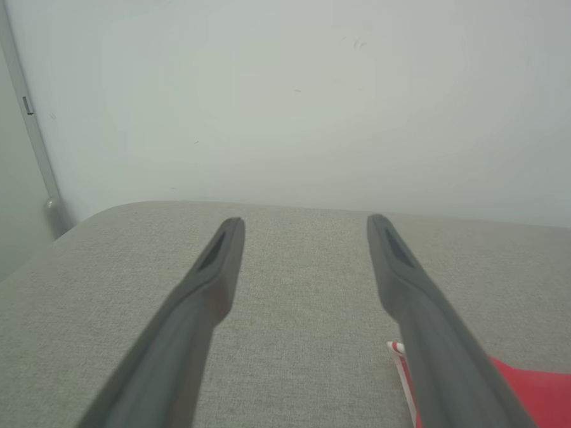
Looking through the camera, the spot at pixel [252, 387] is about 23.3 cm away.
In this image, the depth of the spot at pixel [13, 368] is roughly 25.3 cm.
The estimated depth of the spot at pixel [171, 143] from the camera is 67.4 cm.
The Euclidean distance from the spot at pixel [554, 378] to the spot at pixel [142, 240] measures 44.4 cm.
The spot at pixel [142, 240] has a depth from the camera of 40.8 cm.
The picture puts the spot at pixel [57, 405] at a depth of 22.7 cm.
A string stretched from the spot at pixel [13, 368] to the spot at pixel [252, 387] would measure 18.5 cm.
